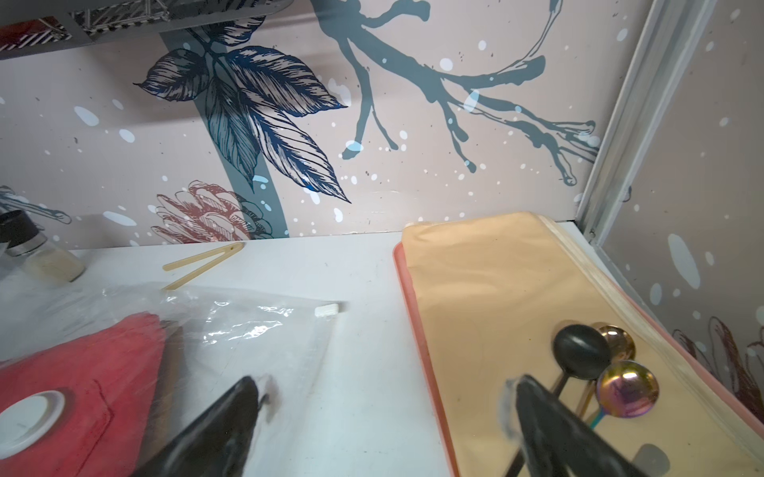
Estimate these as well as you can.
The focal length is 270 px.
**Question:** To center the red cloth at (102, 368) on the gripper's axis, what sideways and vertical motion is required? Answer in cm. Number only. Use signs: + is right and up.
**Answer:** -30.5, -16.0

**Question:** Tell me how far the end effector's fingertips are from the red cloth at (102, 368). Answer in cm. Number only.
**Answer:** 36.9

